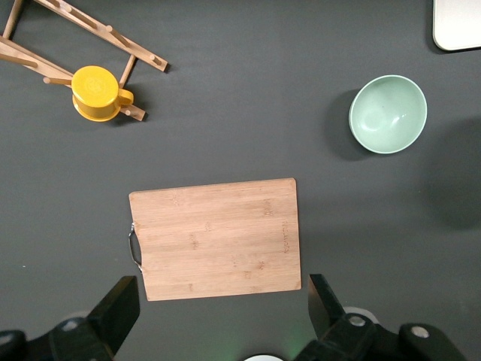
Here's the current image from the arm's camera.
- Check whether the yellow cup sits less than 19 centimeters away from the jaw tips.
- no
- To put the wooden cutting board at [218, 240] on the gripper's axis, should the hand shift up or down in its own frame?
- down
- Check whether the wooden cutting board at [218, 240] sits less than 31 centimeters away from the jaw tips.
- no
